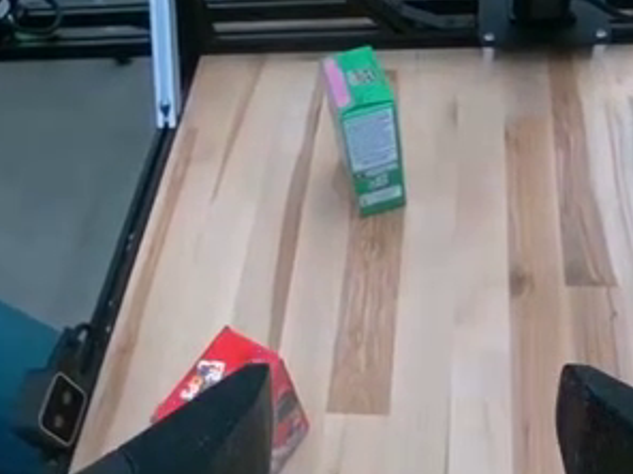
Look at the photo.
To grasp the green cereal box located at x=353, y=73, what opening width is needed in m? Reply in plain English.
Somewhere near 0.046 m.
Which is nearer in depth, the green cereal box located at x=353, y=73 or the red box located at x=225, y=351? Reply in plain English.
the red box
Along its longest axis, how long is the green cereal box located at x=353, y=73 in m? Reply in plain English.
Estimated 0.133 m.
